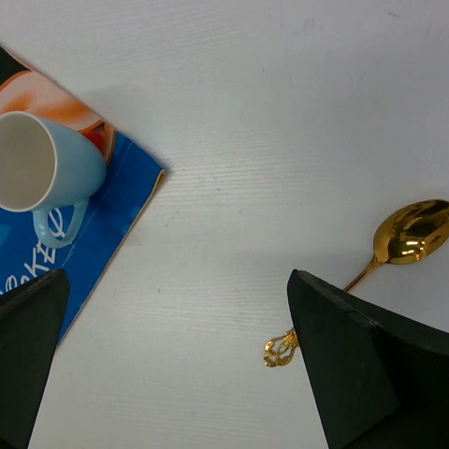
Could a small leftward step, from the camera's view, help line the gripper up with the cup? yes
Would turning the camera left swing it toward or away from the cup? toward
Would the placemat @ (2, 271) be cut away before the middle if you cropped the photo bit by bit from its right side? no
